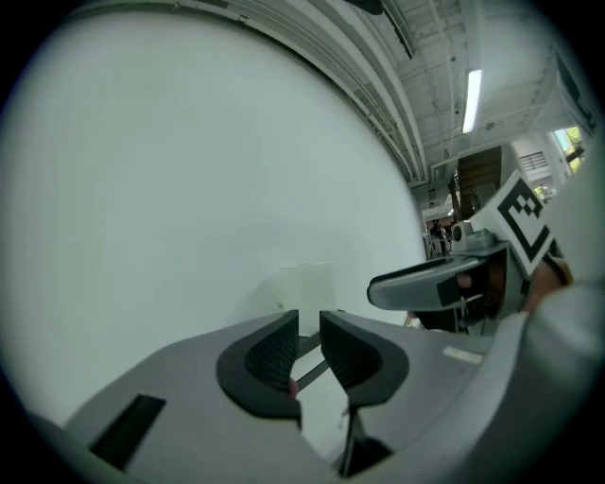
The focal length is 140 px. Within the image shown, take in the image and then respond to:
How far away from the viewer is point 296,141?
1.337ft

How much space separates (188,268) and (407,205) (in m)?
2.596

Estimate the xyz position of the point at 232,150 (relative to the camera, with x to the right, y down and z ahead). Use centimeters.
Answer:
(-15.2, -19.3, 25.5)

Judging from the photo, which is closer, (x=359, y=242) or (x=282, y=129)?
(x=282, y=129)

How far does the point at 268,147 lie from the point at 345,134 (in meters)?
0.672

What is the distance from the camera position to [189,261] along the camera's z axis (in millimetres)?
181

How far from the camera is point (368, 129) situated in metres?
1.232

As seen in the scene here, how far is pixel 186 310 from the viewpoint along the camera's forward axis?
16.3 centimetres

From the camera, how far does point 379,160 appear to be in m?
1.190

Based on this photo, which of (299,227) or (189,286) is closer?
(189,286)

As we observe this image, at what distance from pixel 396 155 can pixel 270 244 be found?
2822 mm

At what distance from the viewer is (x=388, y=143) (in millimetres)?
1702

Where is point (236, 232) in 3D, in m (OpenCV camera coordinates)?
(-0.119, -0.016, 0.241)

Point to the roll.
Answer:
(305,288)

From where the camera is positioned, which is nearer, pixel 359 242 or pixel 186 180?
pixel 186 180

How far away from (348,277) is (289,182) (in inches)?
13.42

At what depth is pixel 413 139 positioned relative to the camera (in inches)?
59.42

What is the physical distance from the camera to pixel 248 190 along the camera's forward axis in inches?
10.62
